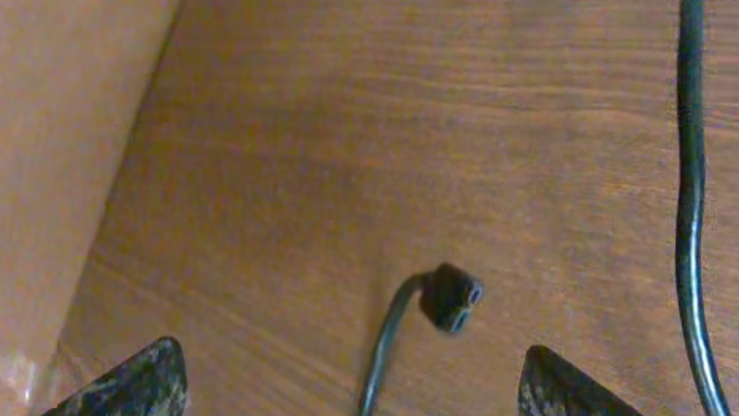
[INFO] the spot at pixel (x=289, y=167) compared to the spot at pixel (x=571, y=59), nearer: The spot at pixel (x=571, y=59)
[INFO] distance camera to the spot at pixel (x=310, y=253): 24 cm
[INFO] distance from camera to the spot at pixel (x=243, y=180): 26 cm
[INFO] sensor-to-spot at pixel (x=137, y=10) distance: 30 cm
